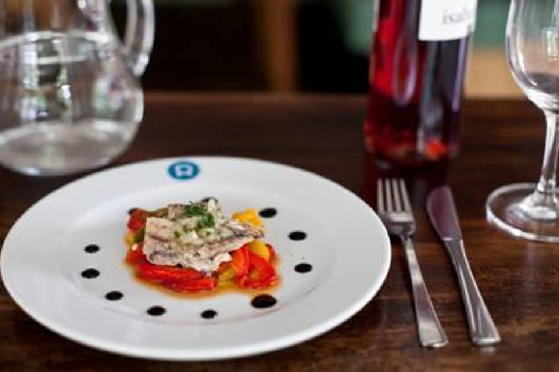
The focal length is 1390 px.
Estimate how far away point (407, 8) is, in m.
1.024
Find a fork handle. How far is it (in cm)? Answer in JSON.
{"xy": [422, 302], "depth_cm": 87.2}
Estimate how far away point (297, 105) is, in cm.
119.5
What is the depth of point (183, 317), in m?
0.848
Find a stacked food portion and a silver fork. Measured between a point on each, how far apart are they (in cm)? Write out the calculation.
Stacked food portion: at (200, 248), depth ≈ 88.2 cm
Silver fork: at (405, 230), depth ≈ 95.8 cm
Offset across the image ≈ 13.7 cm
Depth offset = 95.8 - 88.2 = 7.6 cm
Straight-line distance = √(offset across the image² + depth offset²) = √(13.7² + 7.6²) = 15.7 cm
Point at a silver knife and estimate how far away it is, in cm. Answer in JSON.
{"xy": [460, 265], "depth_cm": 91.7}
